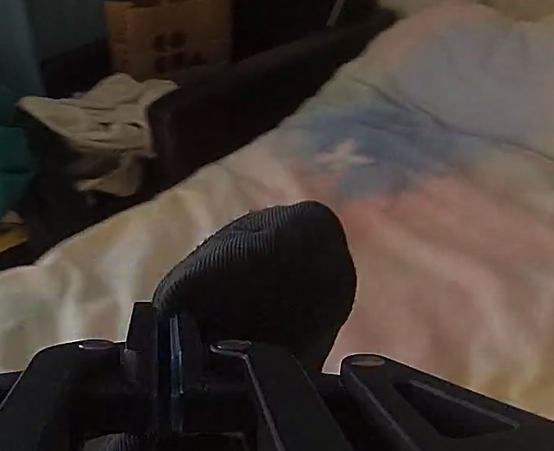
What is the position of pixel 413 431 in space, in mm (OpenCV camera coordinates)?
(19, 28, 79)

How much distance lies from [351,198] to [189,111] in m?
0.359

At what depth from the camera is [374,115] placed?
0.704m

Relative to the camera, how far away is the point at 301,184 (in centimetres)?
60.1

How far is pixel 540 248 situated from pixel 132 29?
116.2 centimetres

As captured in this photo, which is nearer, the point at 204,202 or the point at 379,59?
the point at 204,202

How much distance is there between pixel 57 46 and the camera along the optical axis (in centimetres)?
145.1

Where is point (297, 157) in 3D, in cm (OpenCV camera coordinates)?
(2.3, -7.1, 64.5)

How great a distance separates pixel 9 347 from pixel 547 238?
17.29 inches

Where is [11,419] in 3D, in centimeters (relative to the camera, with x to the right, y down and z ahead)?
(-3.4, 2.7, 7.4)

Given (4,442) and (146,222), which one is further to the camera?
(146,222)

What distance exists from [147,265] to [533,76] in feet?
1.646

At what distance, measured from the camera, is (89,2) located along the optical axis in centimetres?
147.8

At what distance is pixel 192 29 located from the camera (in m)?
1.431

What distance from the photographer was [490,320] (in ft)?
1.414

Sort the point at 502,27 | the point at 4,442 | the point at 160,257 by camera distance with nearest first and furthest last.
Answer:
the point at 4,442 → the point at 160,257 → the point at 502,27

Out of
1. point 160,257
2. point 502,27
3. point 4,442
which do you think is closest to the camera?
point 4,442

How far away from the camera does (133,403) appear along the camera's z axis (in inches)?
3.87

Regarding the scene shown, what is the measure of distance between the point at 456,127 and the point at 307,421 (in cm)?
64.3

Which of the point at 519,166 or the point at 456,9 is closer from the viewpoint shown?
the point at 519,166

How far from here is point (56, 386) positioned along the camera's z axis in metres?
0.085

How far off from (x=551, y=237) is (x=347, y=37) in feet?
1.995

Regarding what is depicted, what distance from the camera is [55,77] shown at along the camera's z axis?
1375mm
